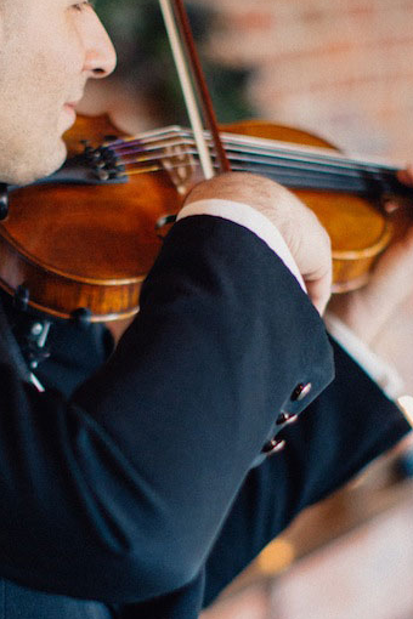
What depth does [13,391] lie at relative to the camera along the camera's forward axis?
740mm

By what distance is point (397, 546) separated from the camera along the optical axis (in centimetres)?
333

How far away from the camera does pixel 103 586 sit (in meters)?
0.75

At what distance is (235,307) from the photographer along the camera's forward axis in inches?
30.3

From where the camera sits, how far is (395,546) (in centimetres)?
332

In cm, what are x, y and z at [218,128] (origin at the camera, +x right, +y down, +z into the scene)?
(1, -19, 128)

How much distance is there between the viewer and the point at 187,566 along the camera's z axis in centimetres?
75

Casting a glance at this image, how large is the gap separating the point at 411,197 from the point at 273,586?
5.69ft

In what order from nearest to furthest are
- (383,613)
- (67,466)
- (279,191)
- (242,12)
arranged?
(67,466) < (279,191) < (242,12) < (383,613)

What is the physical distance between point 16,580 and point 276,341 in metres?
0.24

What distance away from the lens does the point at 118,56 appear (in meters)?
2.11

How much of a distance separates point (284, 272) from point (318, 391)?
0.10 metres

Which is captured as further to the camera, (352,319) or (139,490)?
(352,319)

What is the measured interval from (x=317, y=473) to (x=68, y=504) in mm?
509

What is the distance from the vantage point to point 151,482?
71 centimetres

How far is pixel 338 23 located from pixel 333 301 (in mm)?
1766

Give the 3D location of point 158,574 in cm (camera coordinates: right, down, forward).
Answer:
(-3, 17, 74)

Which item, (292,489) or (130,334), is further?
(292,489)

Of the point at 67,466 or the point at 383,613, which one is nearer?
the point at 67,466

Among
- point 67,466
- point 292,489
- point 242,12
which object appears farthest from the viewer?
point 242,12

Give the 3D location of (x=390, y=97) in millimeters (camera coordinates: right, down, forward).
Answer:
(469, -539, 3054)

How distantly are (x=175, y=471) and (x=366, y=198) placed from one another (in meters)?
0.65

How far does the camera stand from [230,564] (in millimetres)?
1206
